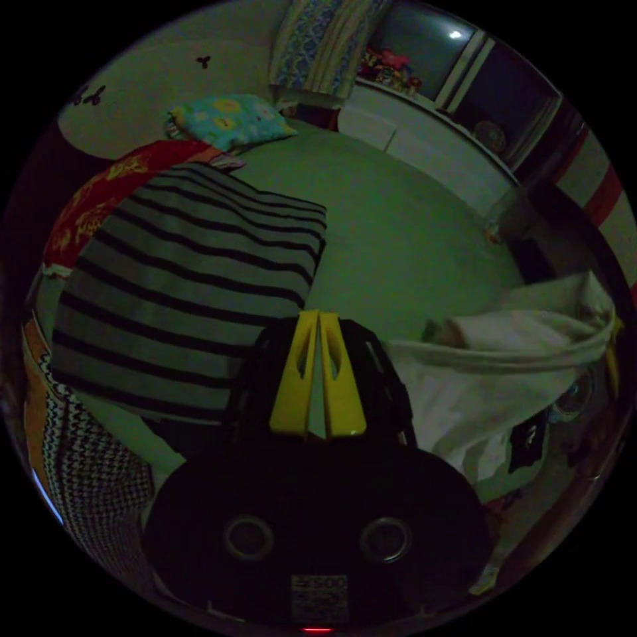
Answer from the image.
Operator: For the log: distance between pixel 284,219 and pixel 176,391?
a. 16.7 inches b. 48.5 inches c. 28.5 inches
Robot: a
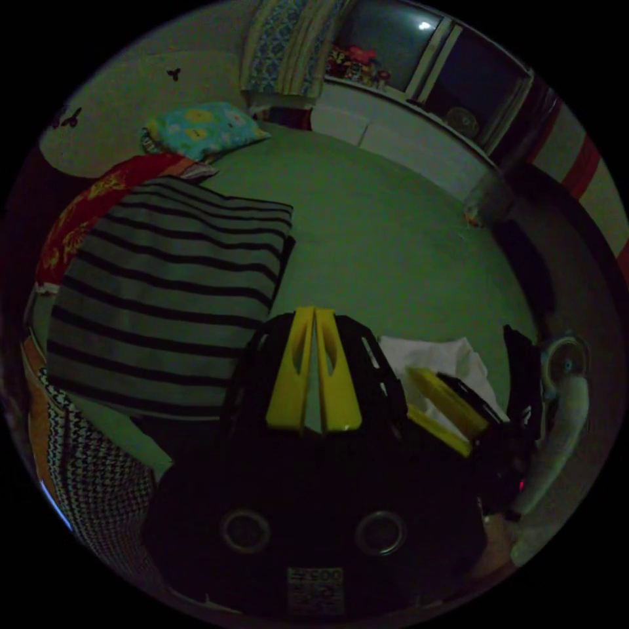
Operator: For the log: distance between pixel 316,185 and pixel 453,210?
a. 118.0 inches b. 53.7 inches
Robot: b
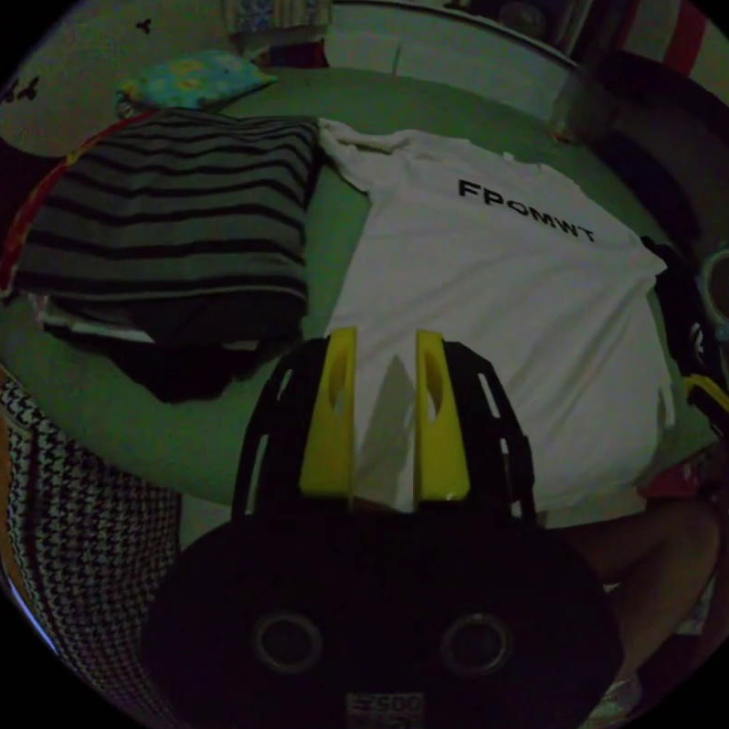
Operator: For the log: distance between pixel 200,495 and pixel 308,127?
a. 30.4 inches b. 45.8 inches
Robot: a
